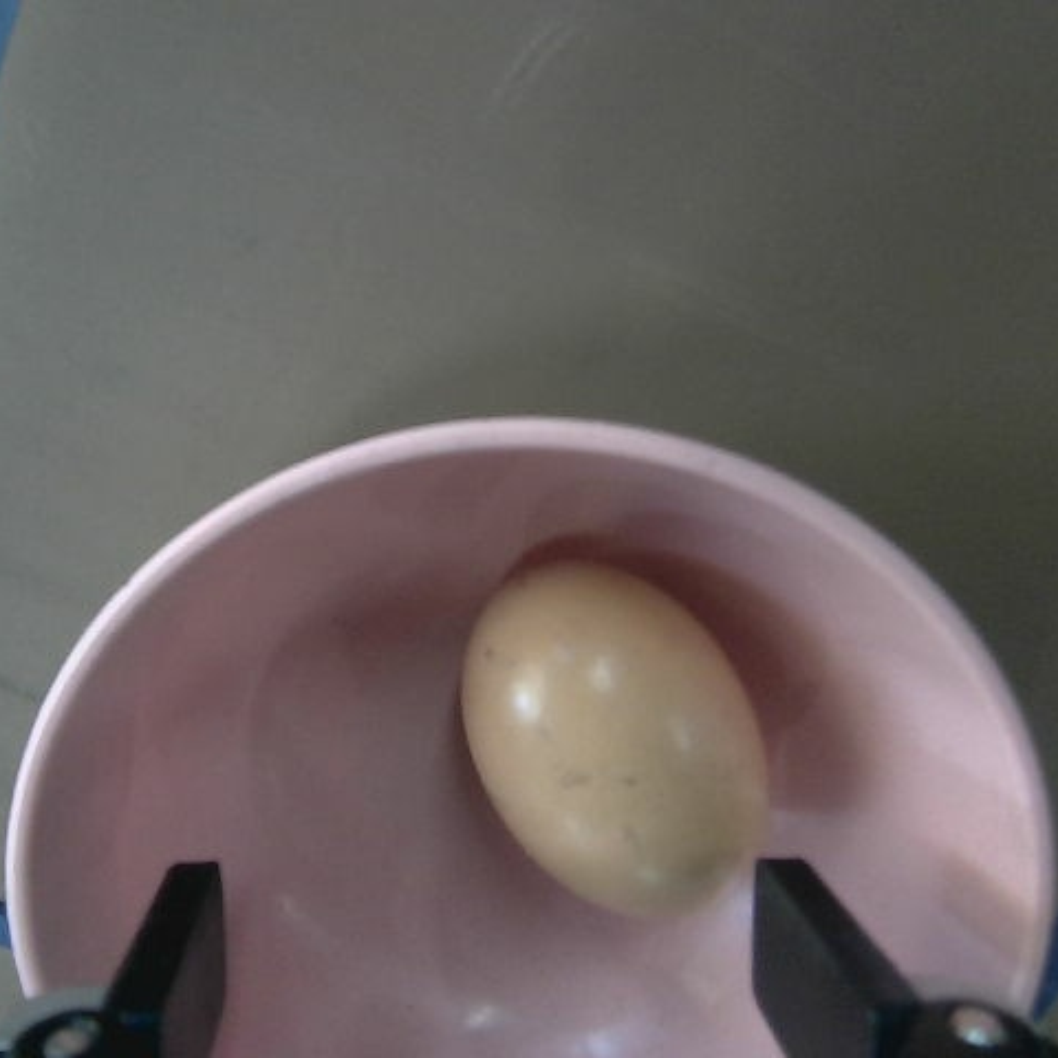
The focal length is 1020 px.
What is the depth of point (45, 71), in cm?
16.2
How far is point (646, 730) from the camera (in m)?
0.15
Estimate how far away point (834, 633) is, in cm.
13.5
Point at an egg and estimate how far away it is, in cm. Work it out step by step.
Location: (607, 710)
Edge pixels: (525, 571), (702, 904)
Apparent span = √((702 − 525)² + (904 − 571)²) = 377 px
Actual span ≈ 5.5 cm
Depth = focal length × actual span ÷ apparent span = 1020 × 5.5 ÷ 377 = 14.9 cm
